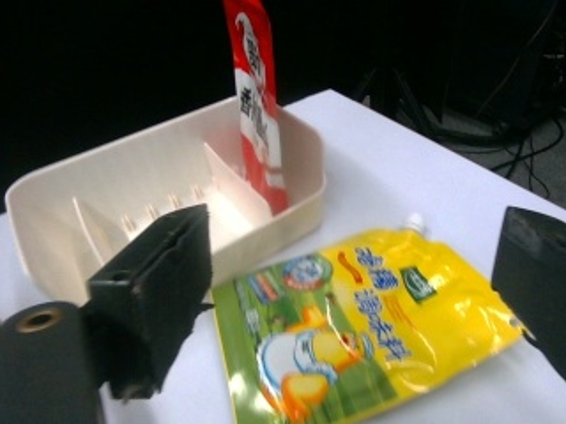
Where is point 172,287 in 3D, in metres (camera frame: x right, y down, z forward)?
(-0.022, 0.015, 0.078)

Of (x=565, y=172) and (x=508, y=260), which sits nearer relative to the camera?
(x=508, y=260)

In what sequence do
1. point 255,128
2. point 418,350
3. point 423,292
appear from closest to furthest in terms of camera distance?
point 418,350 → point 423,292 → point 255,128

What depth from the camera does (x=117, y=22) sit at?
104.4 centimetres

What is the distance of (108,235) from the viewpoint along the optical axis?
0.36 meters

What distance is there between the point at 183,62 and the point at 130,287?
123.1 centimetres

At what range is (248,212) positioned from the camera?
1.226 feet

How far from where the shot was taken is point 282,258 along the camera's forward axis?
0.35 meters

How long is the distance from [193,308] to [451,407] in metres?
0.22

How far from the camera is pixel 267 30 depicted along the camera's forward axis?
23.5 centimetres

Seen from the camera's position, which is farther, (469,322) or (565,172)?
(565,172)

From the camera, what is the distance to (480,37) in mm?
1229

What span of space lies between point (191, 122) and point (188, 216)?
309 mm

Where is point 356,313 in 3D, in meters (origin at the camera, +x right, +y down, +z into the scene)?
(0.053, 0.074, 0.275)

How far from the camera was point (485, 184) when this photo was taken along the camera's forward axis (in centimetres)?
38.7

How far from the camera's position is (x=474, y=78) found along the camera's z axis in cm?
131.7

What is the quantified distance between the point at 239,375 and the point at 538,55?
1389 mm

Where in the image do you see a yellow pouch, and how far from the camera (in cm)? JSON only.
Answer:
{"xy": [356, 333], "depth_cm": 26.3}
